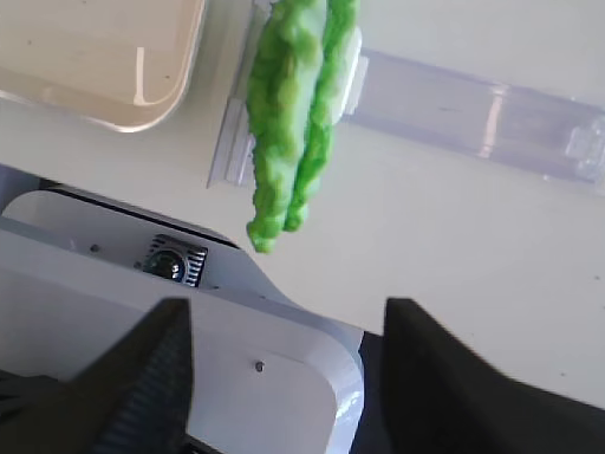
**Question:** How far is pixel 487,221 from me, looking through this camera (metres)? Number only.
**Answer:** 0.275

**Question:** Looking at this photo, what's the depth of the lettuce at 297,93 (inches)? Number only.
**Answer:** 5.8

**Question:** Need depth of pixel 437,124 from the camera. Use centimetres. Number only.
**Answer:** 27.0

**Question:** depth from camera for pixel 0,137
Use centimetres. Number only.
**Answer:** 29.6

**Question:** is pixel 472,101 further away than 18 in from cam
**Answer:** no

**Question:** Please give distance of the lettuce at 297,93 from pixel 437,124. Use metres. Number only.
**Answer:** 0.138

